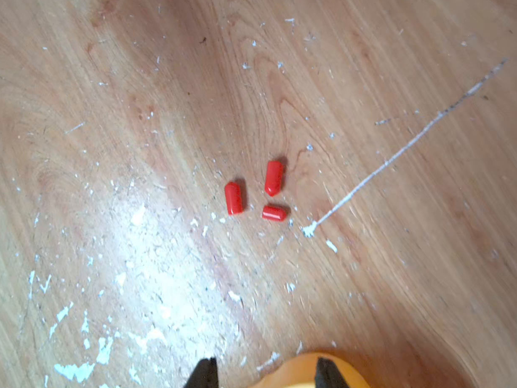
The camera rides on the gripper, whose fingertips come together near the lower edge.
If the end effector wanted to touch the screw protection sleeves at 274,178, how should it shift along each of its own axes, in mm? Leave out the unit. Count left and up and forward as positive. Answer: +2, +17, +141
